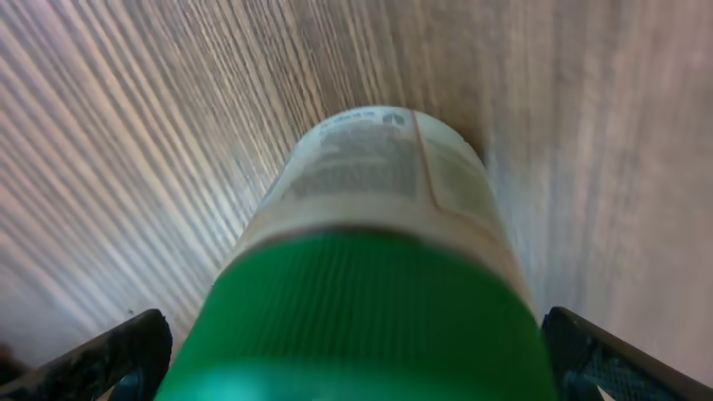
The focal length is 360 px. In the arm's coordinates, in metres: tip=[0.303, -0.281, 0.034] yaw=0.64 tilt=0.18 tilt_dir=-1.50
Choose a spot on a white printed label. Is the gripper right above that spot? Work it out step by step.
White printed label: pixel (372, 183)
Where the gripper would land: (367, 221)
Offset right in the picture: about 0.003 m
Offset up in the picture: about 0.043 m
Picture right, in the arm's axes = (cos(yaw), sin(yaw)) = (cos(0.64), sin(0.64)) = (0.802, 0.597)
Picture up, in the arm's axes = (-sin(yaw), cos(yaw)) = (-0.597, 0.802)
Move = offset right * picture right + offset up * picture up = 0.003 * (0.802, 0.597) + 0.043 * (-0.597, 0.802) = (-0.023, 0.036) m
New position = tip + move = (0.303, -0.281) + (-0.023, 0.036) = (0.280, -0.245) m
Length of the move = sqrt((-0.023)^2 + 0.036^2) = 0.043 m
Lined up (within 0.02 m)? 0.043 >= 0.02, so no
